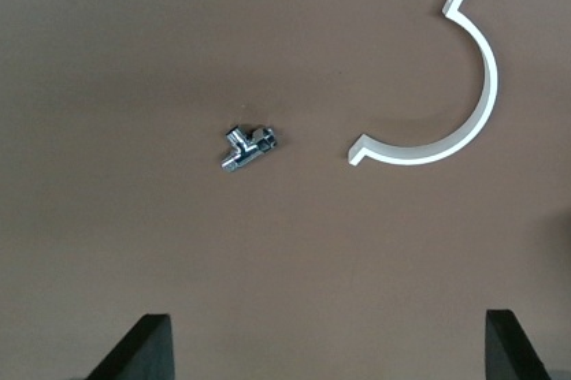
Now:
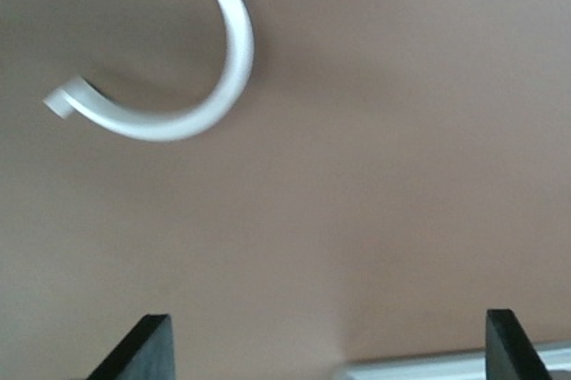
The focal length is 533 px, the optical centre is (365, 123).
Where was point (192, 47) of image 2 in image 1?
[447, 80]
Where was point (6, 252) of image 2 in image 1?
[318, 290]
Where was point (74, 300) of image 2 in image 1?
[377, 313]
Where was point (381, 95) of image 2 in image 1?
out of view
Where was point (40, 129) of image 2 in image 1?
[334, 182]
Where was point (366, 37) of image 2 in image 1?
out of view
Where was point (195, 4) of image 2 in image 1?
[445, 46]
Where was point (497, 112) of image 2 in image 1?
out of view
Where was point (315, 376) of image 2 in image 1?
out of view
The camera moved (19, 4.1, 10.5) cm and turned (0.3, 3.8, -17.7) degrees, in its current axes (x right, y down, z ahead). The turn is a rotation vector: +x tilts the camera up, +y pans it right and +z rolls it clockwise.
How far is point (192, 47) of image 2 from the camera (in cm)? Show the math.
In image 1: (447, 80)
Lens distortion: small
With the camera's turn undone = (447, 80) rotated by (-0.3, -3.8, 17.7) degrees = (420, 104)
Disparity in x = 420 - 192 = 228 px
Pixels from centre = 420 - 365 = 55 px
Depth = (focal length * move right - pixels from centre * move ahead) / disparity = (533 * 19 - 55 * 10.5) / 228 = (10127 - 577.5) / 228 = 9549.5 / 228 = 41.9 cm
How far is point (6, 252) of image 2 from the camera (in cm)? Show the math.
In image 1: (318, 290)
Lens distortion: small
With the camera's turn undone = (318, 290) rotated by (-0.3, -3.8, 17.7) degrees = (233, 267)
Disparity in x = 233 - 6 = 227 px
Pixels from centre = 233 - 365 = -132 px
Depth = (focal length * move right - pixels from centre * move ahead) / disparity = (533 * 19 - (-132) * 10.5) / 227 = (10127 - (-1386)) / 227 = 11513 / 227 = 50.7 cm
